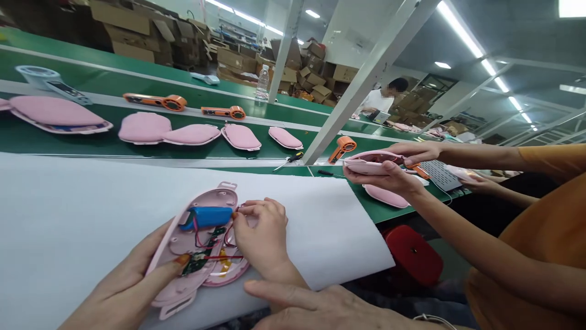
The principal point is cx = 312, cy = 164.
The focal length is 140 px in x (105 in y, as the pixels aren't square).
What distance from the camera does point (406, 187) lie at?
0.806 ft

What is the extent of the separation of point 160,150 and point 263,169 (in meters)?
0.325

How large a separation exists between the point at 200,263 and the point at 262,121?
2.231ft

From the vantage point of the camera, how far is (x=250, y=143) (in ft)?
1.627

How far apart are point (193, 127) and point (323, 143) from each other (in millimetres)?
415

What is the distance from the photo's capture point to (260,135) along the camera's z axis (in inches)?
24.26

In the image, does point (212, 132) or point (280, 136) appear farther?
point (280, 136)

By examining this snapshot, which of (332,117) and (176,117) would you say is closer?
(332,117)

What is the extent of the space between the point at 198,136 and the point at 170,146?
0.127 meters

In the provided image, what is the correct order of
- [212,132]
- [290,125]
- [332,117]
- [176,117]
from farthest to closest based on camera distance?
[290,125] → [176,117] → [212,132] → [332,117]

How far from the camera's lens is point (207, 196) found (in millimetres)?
217

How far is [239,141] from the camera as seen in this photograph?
0.481 metres

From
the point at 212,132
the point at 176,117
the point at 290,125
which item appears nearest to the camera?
the point at 212,132

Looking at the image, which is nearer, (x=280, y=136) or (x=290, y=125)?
(x=280, y=136)

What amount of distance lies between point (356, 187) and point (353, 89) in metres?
0.389

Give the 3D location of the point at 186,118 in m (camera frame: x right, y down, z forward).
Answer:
(-0.492, -0.237, 0.566)

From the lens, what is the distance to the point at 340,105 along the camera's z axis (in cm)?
36.6

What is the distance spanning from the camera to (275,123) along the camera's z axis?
724 mm

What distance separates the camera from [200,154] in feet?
1.545

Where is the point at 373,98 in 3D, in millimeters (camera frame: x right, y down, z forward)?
(734, -1054, 1738)

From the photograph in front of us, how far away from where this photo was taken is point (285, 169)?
48.8 centimetres

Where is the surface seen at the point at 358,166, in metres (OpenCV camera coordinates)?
(0.087, 0.005, 0.277)

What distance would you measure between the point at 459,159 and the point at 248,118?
0.816 metres
